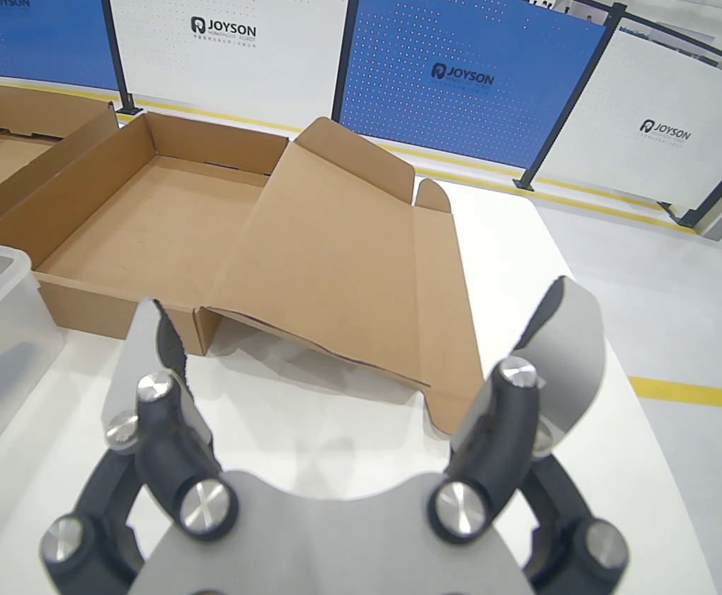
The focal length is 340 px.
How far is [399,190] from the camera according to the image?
19.86 inches

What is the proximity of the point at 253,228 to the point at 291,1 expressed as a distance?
2235mm

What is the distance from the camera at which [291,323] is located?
28.2 centimetres

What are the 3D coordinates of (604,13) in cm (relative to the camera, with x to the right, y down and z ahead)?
(143.7, -165.9, 184.9)

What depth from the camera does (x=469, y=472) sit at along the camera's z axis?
6.8 cm

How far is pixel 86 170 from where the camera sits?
0.35m

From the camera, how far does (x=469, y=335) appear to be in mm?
373

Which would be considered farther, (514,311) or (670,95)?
(670,95)

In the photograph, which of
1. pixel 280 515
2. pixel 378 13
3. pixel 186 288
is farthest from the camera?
pixel 378 13

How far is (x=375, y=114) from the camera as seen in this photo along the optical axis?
7.472ft

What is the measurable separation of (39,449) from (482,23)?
2.54 metres

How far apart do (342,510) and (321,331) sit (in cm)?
23.7

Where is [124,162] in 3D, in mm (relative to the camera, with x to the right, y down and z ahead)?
(-317, -181, 413)

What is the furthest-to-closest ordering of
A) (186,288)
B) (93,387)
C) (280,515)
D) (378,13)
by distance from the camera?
1. (378,13)
2. (186,288)
3. (93,387)
4. (280,515)

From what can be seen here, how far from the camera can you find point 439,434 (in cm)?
29.7

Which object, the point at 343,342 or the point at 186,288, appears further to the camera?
the point at 186,288

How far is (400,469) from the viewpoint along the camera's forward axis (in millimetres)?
273

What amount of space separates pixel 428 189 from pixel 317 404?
37.5 cm

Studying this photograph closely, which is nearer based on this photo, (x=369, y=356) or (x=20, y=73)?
(x=369, y=356)

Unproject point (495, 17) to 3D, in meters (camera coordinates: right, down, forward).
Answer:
(0.774, -1.600, 1.830)

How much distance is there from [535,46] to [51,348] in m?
2.61

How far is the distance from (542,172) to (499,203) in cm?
238.1

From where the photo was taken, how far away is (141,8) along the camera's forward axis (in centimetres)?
178.7
